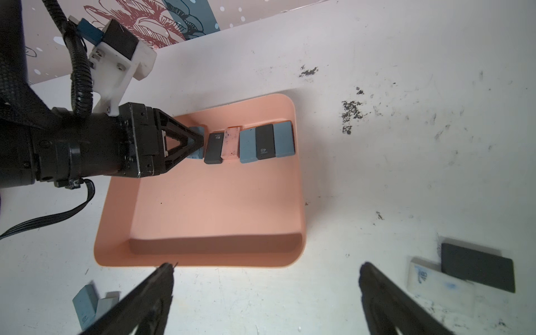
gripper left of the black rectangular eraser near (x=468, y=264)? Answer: Yes
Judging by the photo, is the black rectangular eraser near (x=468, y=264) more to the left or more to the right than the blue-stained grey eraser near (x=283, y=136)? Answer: right
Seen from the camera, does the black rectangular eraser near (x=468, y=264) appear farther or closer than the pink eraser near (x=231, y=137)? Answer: closer
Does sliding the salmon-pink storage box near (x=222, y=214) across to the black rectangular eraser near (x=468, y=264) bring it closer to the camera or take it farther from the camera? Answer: closer
